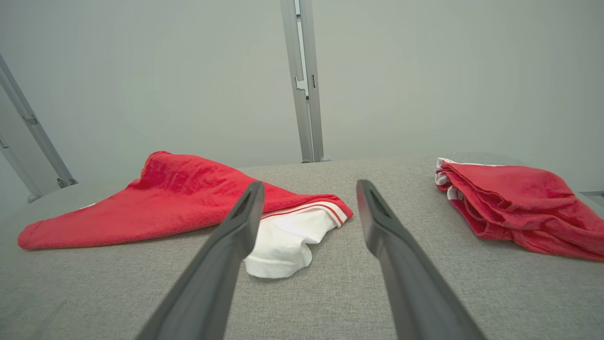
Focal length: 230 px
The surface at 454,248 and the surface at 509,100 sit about 649 millimetres from each other.
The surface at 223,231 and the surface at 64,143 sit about 1186 millimetres from each other.
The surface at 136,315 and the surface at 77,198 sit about 397 millimetres from each other.
